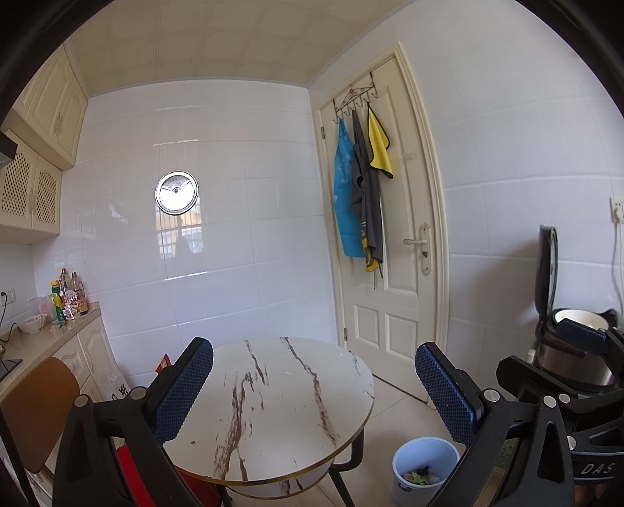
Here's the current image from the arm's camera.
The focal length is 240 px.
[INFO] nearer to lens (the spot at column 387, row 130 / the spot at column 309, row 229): the spot at column 387, row 130
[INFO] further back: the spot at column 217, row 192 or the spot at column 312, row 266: the spot at column 312, row 266
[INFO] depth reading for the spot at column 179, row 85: 1.24 metres
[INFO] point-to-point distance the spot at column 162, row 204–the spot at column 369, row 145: 1.31 metres
